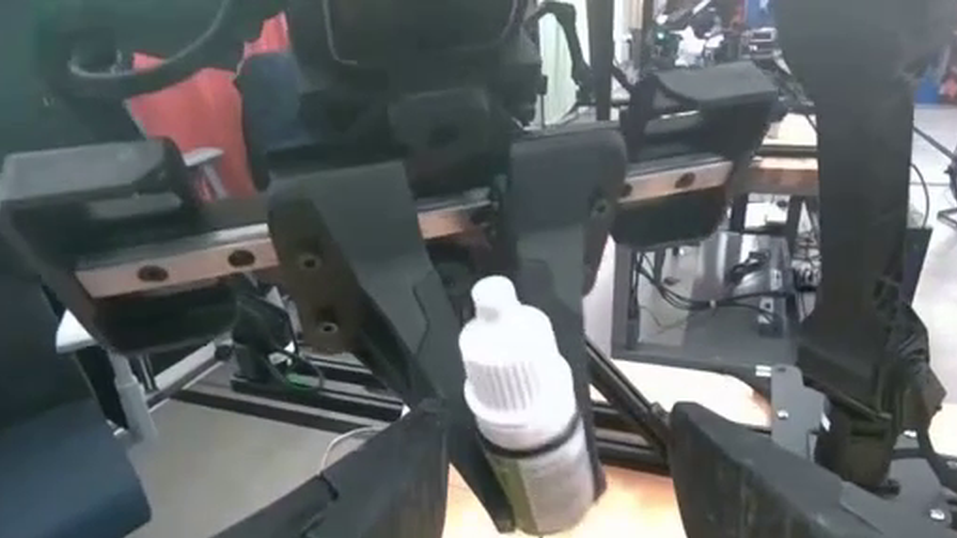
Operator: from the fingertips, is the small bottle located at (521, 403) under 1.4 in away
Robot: yes
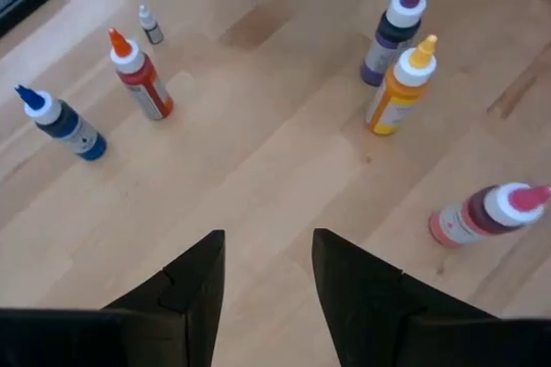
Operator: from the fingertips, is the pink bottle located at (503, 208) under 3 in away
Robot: no
